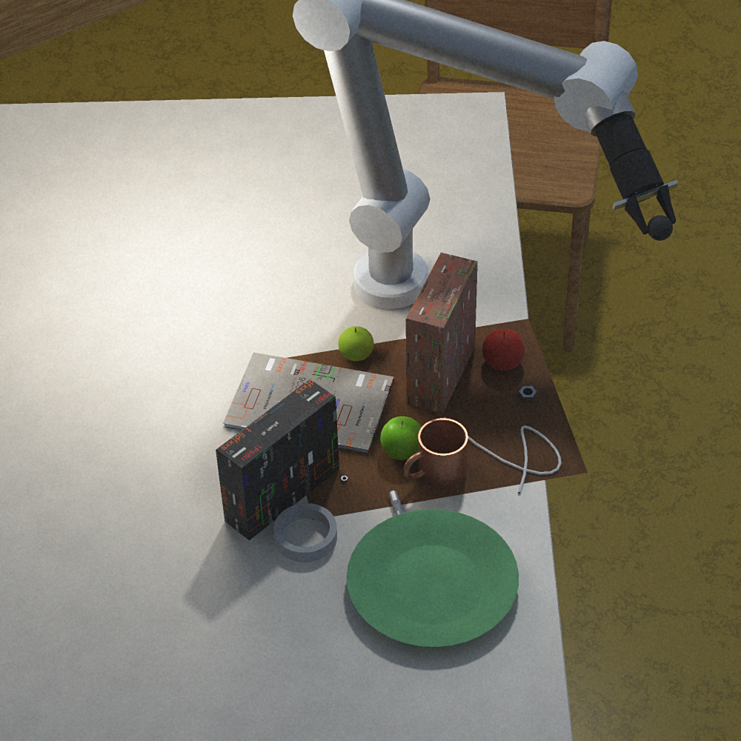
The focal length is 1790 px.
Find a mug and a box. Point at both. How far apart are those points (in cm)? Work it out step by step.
Mug: pixel (440, 454), depth: about 279.9 cm
Box: pixel (441, 332), depth: about 283.2 cm
Gap in the image plane: about 19.2 cm
Depth gap = 283.2 - 279.9 = 3.3 cm
Total distance = sqrt(gap in the image plane^2 + depth gap^2) = sqrt(19.2^2 + 3.3^2) = 19.5 cm
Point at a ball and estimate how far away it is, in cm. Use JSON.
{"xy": [659, 227], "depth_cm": 278.4}
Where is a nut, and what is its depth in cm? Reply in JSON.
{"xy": [527, 397], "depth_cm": 297.2}
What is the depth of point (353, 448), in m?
2.913
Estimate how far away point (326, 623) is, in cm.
267.8
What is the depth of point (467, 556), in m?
2.755
